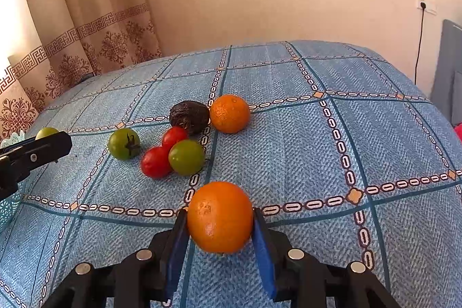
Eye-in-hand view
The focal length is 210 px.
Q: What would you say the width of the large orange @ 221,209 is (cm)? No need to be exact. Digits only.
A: 3
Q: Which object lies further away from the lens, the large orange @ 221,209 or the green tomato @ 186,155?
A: green tomato
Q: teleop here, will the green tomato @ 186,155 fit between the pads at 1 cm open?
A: no
